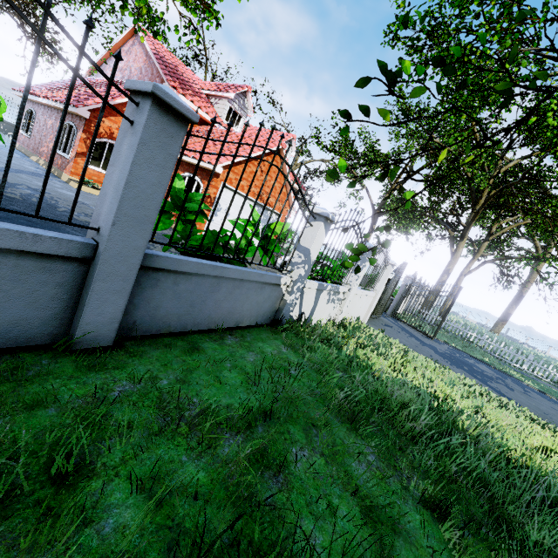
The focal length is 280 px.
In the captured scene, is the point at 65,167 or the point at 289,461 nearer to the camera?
the point at 289,461

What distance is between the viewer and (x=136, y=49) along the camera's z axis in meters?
16.7

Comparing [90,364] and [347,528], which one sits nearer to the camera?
[347,528]

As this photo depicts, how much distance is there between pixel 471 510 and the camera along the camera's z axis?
2.54 metres

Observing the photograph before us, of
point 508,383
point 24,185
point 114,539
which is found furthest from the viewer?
point 508,383

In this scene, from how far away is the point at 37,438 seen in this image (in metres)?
1.62

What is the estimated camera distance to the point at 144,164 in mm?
2229

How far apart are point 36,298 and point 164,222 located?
9.73 feet

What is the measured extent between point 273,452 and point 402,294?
50.3ft

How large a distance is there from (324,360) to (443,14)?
67.2ft

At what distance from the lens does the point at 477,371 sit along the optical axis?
36.0 ft

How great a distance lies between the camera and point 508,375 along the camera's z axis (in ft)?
44.7

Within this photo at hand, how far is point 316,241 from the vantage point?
197 inches

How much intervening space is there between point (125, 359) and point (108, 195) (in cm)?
146

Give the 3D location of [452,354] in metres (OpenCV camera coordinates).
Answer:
(7.79, 3.38, 12.50)

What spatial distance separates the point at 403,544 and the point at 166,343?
2.68 metres

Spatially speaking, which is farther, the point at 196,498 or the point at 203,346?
the point at 203,346

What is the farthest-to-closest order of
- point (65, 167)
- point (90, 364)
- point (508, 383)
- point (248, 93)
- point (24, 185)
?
point (248, 93)
point (65, 167)
point (508, 383)
point (24, 185)
point (90, 364)

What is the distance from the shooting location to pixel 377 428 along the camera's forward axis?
3273mm

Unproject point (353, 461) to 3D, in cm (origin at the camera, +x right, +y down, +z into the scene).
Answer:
(62, 152, 232)

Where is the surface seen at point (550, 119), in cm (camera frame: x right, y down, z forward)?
(711, -419, 730)

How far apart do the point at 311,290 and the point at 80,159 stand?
44.6 feet

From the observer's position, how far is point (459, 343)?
1634cm
